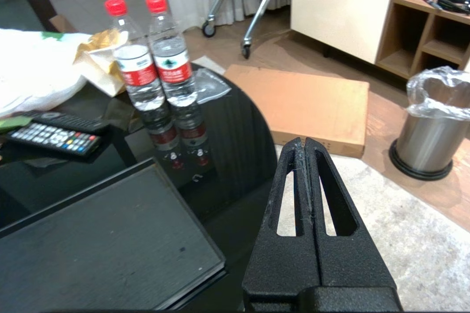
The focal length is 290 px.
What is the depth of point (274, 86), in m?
1.361
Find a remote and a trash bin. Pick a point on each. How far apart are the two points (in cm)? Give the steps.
Remote: pixel (75, 142), depth ≈ 53.0 cm
Trash bin: pixel (422, 151), depth ≈ 99.9 cm
Gap across the image ≈ 87.8 cm
Depth gap = 99.9 − 53.0 = 46.9 cm
Total distance = √(gap across the image² + depth gap²) = √(87.8² + 46.9²) = 99.5 cm
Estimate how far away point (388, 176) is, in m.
1.074
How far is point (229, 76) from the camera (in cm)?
142.1
